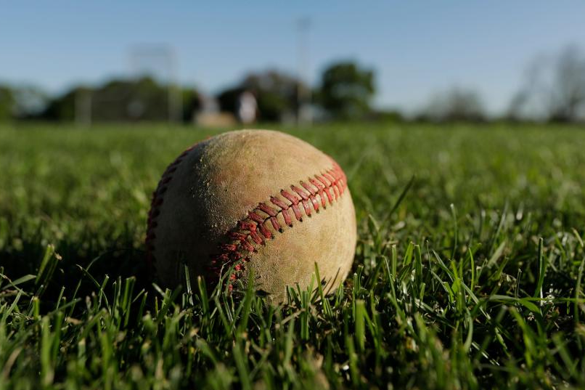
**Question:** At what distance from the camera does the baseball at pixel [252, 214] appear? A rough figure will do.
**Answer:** 24 centimeters

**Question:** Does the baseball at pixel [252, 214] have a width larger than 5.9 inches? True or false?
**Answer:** false

